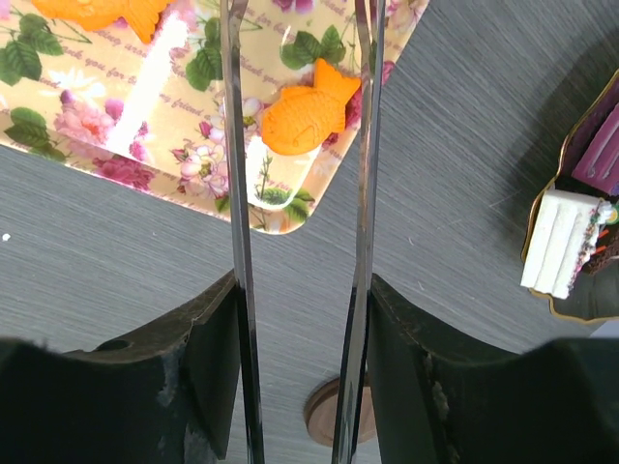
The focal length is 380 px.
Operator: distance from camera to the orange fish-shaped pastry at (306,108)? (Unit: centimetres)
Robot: About 20.6 cm
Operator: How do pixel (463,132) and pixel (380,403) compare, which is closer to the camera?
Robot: Pixel (380,403)
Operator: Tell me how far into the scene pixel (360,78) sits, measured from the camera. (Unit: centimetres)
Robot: About 21.7 cm
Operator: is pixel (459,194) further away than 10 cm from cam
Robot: Yes
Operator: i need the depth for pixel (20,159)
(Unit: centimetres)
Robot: About 20.3 cm
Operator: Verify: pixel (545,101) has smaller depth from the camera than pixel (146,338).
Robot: No
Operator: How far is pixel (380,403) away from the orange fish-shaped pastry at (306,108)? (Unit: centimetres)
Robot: About 15.5 cm
